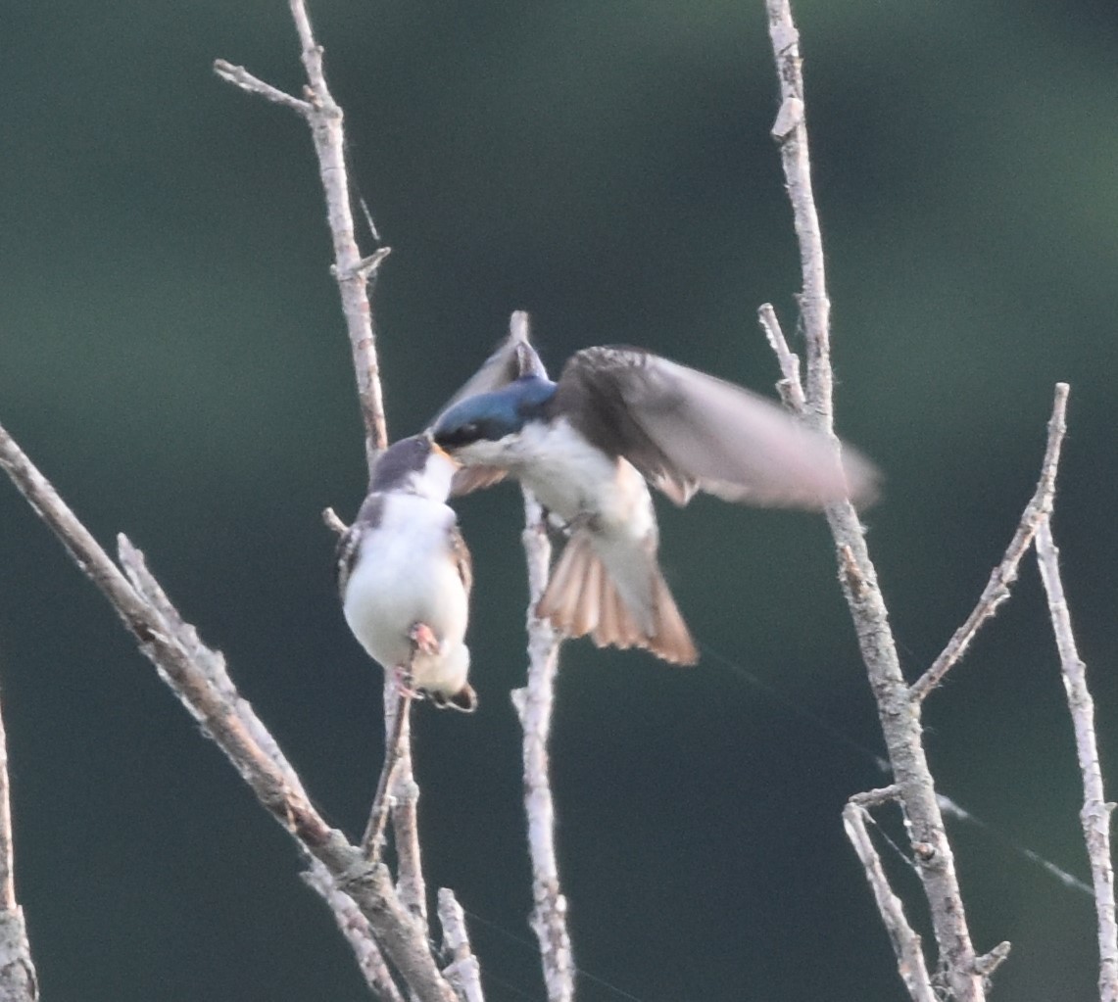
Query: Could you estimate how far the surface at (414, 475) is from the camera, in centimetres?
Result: Roughly 91.7 centimetres from the viewpoint.
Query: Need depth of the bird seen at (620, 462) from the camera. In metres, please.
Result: It's roughly 0.999 metres from the lens.
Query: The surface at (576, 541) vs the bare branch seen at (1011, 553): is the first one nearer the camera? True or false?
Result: False.
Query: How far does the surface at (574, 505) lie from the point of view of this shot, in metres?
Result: Roughly 1.000 metres from the viewpoint.
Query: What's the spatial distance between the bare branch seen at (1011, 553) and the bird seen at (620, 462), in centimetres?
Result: Close to 22.4 centimetres.
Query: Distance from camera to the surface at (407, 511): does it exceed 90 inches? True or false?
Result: False.
